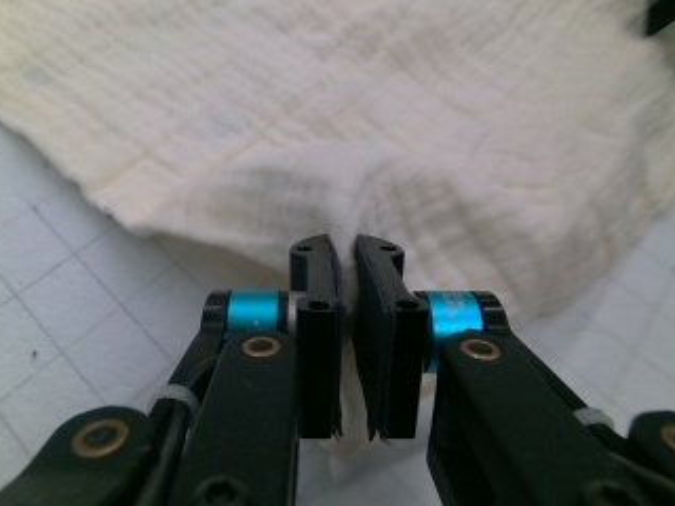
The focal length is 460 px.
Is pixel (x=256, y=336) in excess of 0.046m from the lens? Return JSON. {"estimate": true}
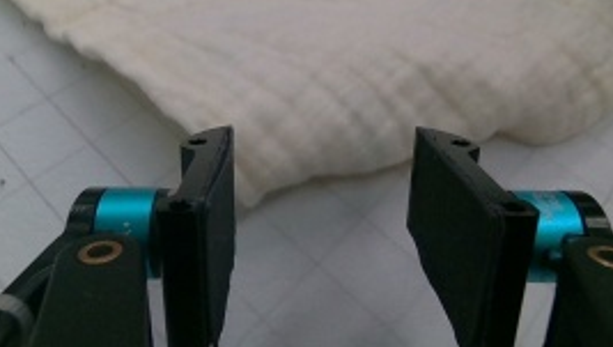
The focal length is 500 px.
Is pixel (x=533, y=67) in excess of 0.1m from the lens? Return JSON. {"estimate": true}
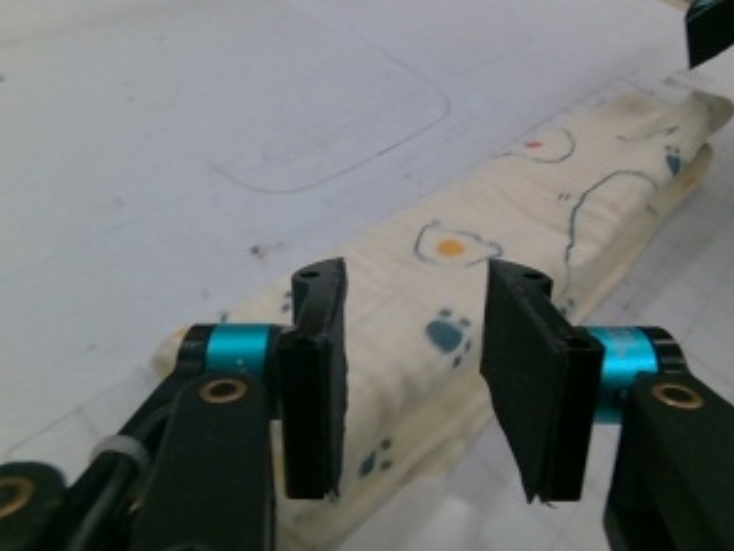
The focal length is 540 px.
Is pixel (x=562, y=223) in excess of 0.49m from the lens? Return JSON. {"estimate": false}
